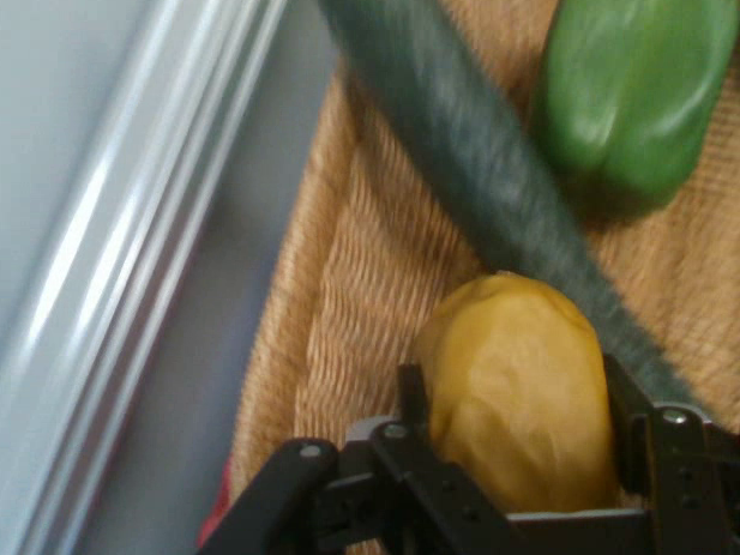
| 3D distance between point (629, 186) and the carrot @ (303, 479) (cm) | carrot not found |
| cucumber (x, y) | (471, 158) |
